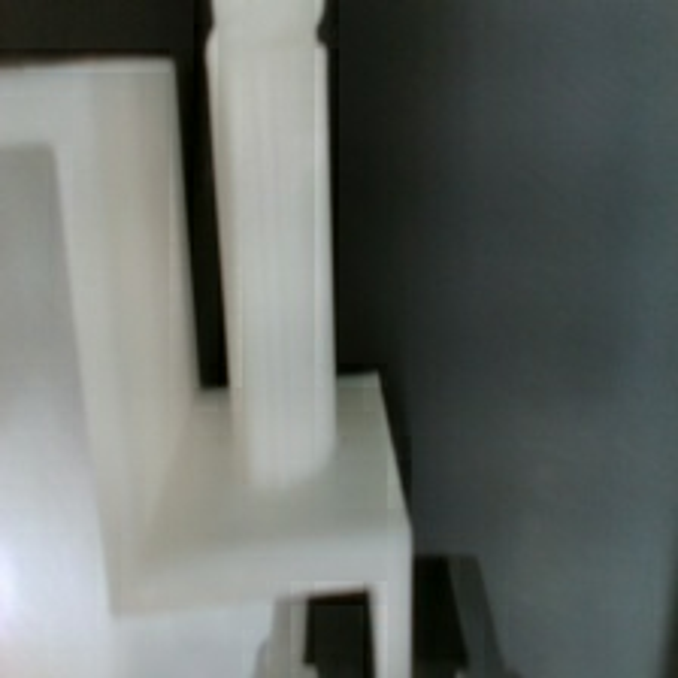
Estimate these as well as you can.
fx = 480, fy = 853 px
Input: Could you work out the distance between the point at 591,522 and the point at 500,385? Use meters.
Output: I get 0.030m.
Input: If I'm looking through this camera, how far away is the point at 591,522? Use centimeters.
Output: Roughly 10.9cm from the viewpoint.
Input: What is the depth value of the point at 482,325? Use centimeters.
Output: I'd estimate 9.9cm.
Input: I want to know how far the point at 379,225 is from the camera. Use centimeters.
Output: Roughly 9.5cm from the viewpoint.
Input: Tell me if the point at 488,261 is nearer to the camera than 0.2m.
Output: Yes
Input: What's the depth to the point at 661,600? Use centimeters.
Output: I'd say 11.3cm.
